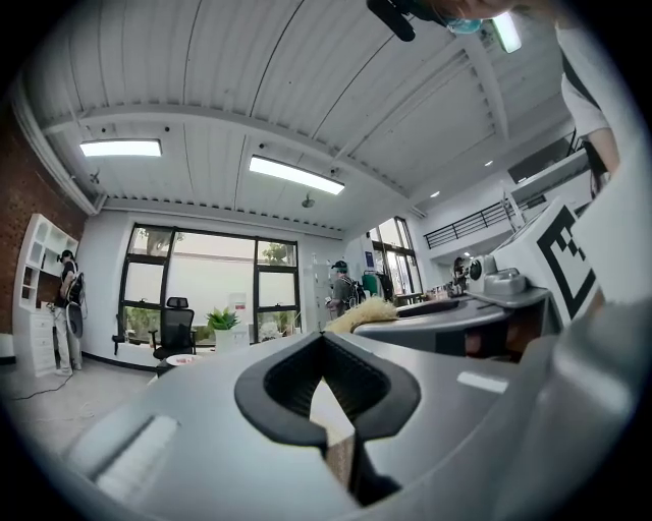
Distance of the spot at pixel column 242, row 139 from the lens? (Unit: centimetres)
about 143.5 cm
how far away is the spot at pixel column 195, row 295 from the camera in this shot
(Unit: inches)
about 90.4 in
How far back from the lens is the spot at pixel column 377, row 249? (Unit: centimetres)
about 535.9 cm
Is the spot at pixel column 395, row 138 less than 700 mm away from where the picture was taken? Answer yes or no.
no
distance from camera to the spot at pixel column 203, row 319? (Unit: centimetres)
about 226.2 cm
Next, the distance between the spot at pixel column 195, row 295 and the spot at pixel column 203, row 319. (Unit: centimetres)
about 45.4 cm
